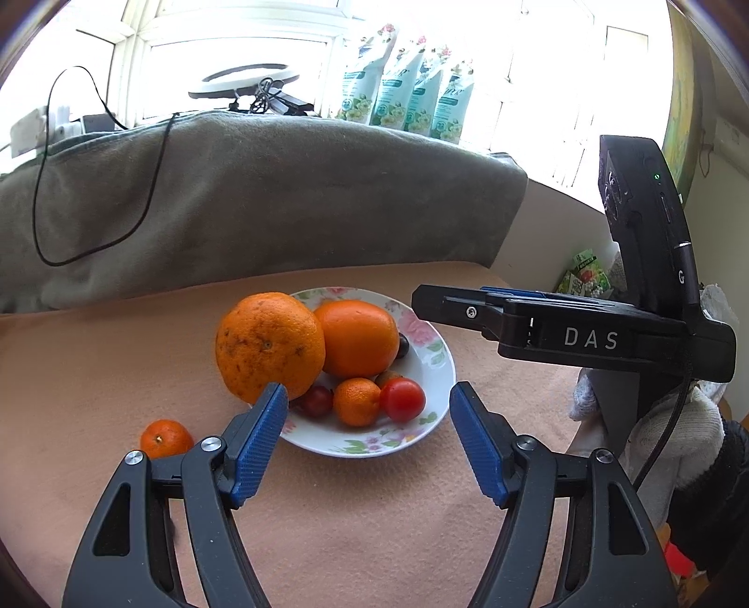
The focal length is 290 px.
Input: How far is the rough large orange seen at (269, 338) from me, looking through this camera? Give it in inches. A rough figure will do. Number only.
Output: 6
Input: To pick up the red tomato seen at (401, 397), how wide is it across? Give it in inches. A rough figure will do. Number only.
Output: 1
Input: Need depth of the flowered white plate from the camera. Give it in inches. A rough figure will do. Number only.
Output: 10
